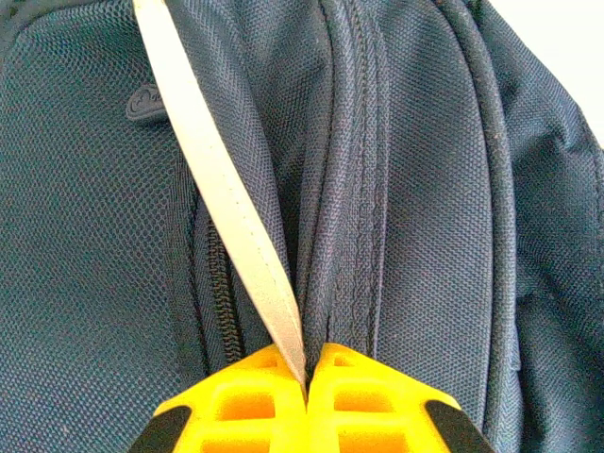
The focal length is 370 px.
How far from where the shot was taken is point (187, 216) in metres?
0.105

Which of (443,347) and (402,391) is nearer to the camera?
(402,391)

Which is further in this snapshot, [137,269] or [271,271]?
[137,269]

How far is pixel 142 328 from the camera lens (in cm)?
10.7

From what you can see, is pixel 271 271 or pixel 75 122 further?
pixel 75 122

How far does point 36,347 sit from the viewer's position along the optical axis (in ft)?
0.362

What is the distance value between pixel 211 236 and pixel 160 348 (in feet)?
0.119

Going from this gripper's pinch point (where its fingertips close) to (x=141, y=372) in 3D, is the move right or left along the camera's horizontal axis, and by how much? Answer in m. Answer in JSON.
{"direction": "left", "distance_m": 0.048}

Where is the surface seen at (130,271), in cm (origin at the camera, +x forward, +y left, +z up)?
(11.0, 5.1, -1.3)

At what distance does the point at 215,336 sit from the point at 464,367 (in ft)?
0.222

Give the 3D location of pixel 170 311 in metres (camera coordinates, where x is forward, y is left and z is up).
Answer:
(0.106, 0.038, -0.025)

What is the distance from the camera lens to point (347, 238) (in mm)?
94

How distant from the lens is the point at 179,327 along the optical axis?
0.342 feet

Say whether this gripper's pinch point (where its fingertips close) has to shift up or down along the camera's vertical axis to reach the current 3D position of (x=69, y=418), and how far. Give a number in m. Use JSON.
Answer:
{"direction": "down", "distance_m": 0.020}

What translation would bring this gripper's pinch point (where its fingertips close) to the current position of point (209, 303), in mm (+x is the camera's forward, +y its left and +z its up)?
(8, 27, 14)

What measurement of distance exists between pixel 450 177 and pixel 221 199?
0.065m

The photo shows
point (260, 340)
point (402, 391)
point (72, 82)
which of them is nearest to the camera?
point (402, 391)

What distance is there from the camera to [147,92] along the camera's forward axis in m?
0.112

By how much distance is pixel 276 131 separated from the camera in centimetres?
10.4

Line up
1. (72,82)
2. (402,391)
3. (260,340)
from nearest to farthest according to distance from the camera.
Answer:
1. (402,391)
2. (260,340)
3. (72,82)

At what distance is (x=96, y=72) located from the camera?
118 millimetres

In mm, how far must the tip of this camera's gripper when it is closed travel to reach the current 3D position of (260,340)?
15

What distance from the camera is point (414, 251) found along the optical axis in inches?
3.99

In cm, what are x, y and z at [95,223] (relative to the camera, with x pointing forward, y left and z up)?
(11.2, 6.3, 0.1)

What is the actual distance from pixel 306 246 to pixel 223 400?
37 mm

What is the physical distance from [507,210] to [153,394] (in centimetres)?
11.2

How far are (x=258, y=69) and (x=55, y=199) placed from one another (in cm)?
7.5
